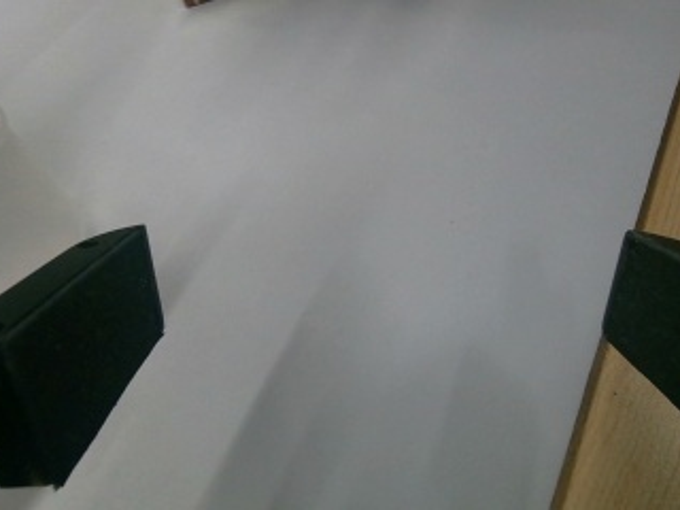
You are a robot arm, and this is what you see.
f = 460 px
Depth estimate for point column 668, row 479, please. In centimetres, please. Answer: 11 cm
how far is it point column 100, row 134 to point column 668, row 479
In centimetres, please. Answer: 22 cm
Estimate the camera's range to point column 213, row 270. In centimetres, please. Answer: 15 cm
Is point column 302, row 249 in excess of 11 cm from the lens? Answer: yes
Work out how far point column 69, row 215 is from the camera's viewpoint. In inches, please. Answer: 7 in
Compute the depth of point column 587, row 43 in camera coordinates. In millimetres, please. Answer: 176 mm
